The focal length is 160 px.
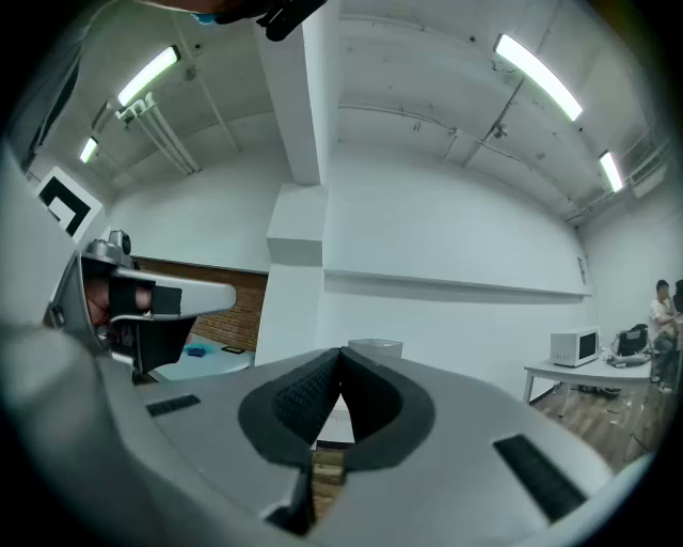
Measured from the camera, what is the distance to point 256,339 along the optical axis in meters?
1.182

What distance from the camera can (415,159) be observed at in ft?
5.071

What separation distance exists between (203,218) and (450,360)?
2.743 m

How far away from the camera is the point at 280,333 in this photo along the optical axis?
1.015m

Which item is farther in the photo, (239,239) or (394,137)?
(394,137)

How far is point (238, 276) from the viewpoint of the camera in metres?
1.327

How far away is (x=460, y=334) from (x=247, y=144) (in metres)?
3.214

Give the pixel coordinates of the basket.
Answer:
(374,347)

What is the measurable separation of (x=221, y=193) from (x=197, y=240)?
59.4 centimetres

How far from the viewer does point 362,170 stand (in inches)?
57.79

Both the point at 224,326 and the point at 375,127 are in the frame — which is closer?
the point at 224,326

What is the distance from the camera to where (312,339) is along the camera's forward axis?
1.003 meters

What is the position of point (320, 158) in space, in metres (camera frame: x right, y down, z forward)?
(-0.145, -0.831, 1.044)

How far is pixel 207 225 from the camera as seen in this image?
52.75 inches

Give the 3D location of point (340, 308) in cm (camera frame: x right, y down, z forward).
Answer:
(0.5, 29.1, 124.6)

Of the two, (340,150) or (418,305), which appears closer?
(418,305)

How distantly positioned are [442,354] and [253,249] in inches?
71.25

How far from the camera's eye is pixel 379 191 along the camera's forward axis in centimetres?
138.1
